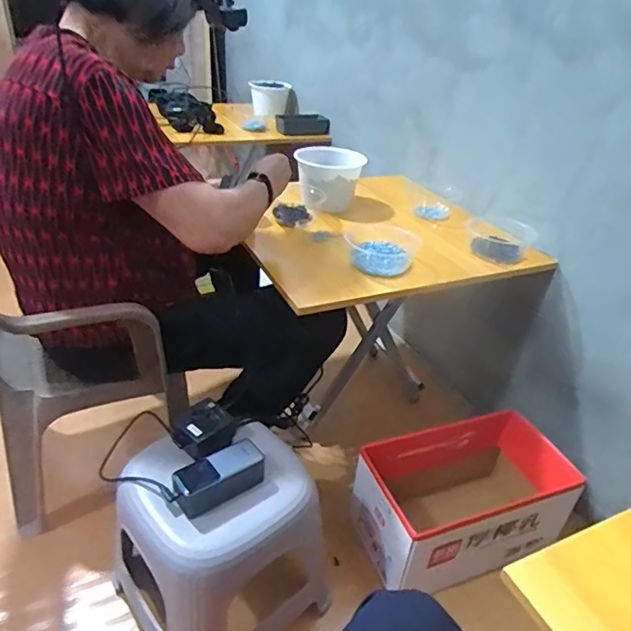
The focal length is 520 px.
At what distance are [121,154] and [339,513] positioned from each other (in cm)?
73.8

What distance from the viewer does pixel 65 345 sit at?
2.731ft

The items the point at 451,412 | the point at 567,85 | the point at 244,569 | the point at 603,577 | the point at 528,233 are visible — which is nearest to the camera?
the point at 603,577

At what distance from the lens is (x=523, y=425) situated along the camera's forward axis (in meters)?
1.056

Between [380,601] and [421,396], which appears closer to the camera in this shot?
[380,601]

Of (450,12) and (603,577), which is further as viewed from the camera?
(450,12)

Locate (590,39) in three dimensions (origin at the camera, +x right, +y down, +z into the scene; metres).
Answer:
(0.465, -0.466, 0.877)

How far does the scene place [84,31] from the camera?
83.5cm

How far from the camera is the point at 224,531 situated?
2.309 ft

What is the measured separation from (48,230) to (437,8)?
39.44 inches

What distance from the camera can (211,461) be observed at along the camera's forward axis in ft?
2.394

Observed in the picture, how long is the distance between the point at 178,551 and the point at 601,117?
96.7 centimetres

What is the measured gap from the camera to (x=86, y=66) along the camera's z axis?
0.725 meters

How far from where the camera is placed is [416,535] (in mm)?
806

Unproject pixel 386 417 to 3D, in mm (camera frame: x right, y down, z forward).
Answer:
(194, 279, 1418)

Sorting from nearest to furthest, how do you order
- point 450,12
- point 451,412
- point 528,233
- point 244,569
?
1. point 244,569
2. point 528,233
3. point 450,12
4. point 451,412

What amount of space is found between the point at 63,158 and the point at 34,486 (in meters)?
0.608

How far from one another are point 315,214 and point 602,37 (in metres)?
0.596

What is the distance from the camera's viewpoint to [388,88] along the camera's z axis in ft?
4.779

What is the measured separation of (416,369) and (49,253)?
1002mm

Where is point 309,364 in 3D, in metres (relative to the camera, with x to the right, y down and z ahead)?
(-0.013, 0.101, 1.071)

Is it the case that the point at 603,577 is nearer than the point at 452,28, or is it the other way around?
the point at 603,577

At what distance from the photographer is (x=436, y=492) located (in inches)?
44.25
